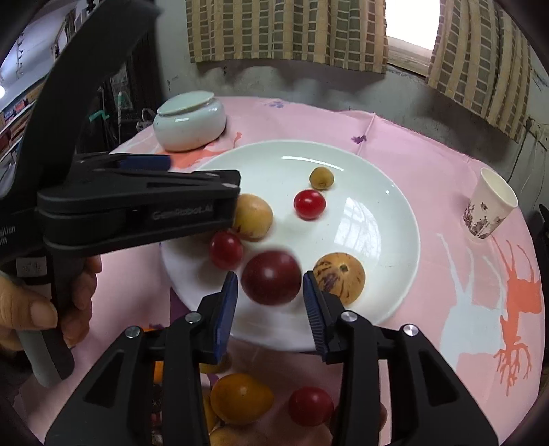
Camera-to-pixel 358,172 range? Tell me briefly.
Around 24.6 cm.

What's the depth of pixel 359,331 in this frame? Answer in a sentence.
Pixel 359,331 sits about 6.4 cm away.

which one closer to camera, pixel 273,338 or pixel 304,196? Tell me briefly.
Pixel 273,338, by the look of it.

Distance of pixel 339,248 from the lens? Answer in a sentence.
That's 19.5 cm.

For pixel 273,405 and pixel 279,60, which is farther from the camera? Answer in a sentence.
The farther one is pixel 279,60.

Can you measure pixel 273,405 to pixel 304,196? Tell me briefly.
18.9 cm

